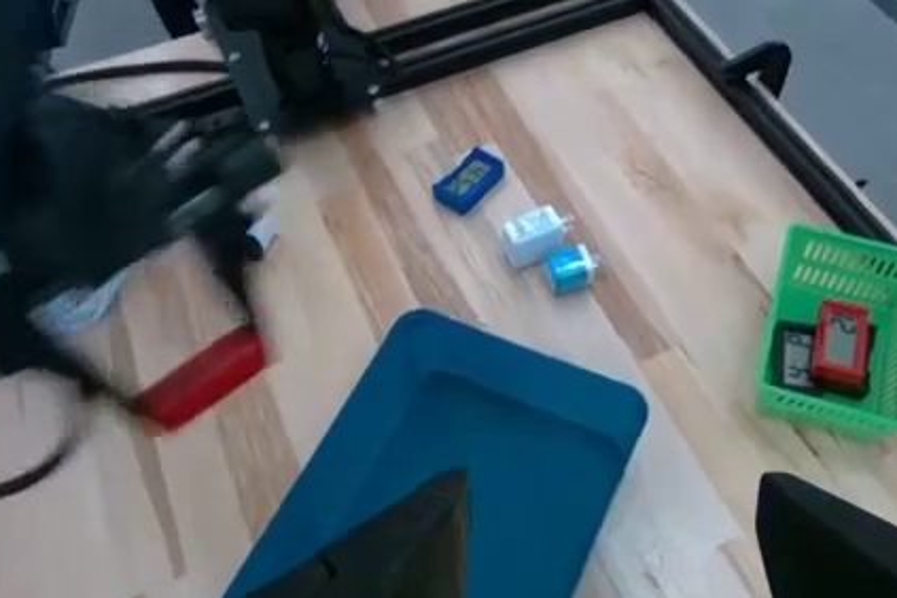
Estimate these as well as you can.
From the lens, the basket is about 54.7 centimetres away.
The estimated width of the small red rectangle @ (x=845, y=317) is 4.2 centimetres.
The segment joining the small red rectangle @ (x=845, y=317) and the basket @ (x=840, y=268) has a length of 4.9 centimetres.
